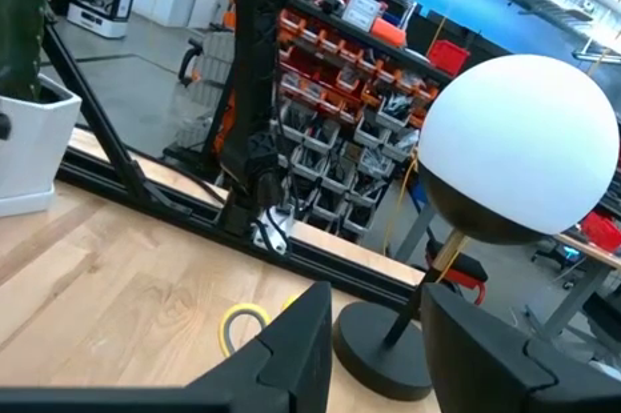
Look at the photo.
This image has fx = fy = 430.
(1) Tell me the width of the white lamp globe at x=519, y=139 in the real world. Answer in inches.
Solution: 7.3 in
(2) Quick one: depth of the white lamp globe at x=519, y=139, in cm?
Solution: 39.7 cm
